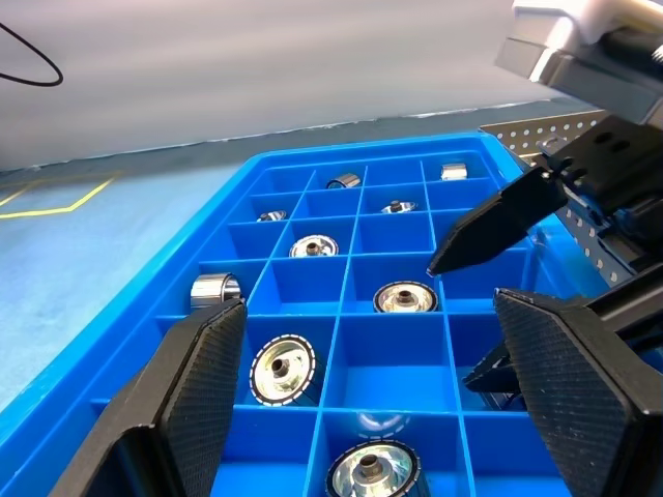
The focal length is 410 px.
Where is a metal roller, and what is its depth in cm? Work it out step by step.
Location: (383, 468)
Endpoints: (330, 468), (421, 468)
Size in the image = 421 - 330 = 91 px
Real size ~ 3.4 cm
Distance = focal length * real size / size in the image = 410 * 3.4 / 91 = 15.3 cm
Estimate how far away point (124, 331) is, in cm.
19.9
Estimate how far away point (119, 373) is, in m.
0.189
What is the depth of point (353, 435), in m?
0.161
